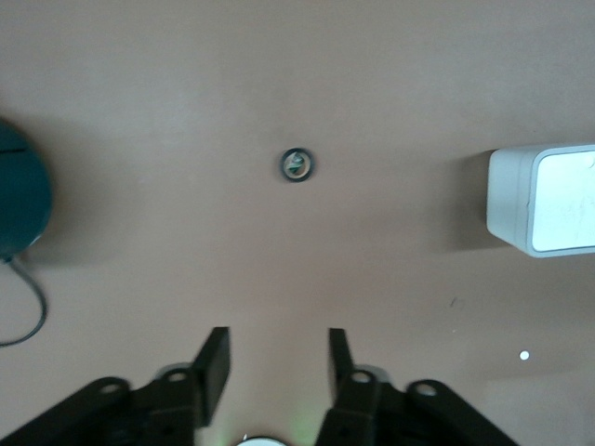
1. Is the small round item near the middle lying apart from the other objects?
Yes, it is.
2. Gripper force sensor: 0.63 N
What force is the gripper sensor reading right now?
The gripper force sensor reads 0.63 N.
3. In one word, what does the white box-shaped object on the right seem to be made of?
Plastic
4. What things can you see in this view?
Teal round object with a cord, small dark ring, white box, small white dot, black gripper fingers, partly visible pale round object
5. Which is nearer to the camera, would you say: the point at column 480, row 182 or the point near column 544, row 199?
the point near column 544, row 199
